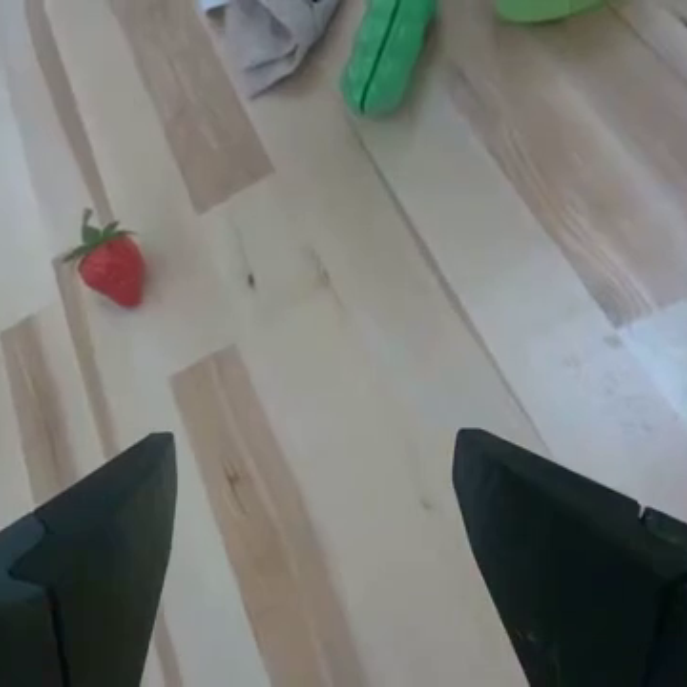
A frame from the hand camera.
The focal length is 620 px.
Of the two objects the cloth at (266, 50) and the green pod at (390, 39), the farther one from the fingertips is the cloth.
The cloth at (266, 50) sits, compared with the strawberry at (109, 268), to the right in the photo.
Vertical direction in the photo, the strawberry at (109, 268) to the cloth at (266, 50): up.
